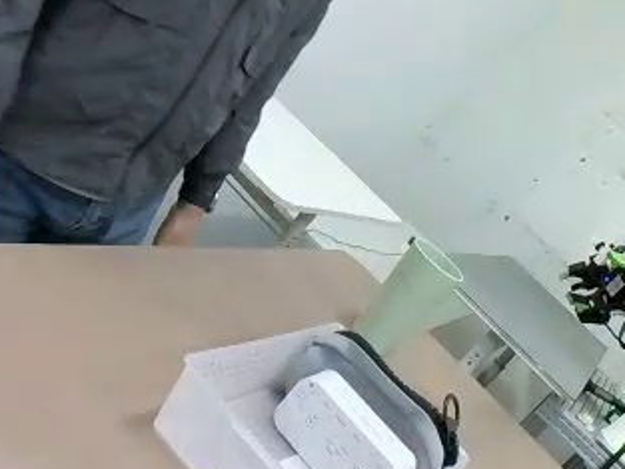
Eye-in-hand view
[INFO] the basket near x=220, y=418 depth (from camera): 53 cm
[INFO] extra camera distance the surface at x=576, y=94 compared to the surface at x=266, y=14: 294 cm
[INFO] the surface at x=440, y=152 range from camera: 408 cm
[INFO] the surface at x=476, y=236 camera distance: 397 cm
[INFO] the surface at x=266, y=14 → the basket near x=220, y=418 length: 46 cm
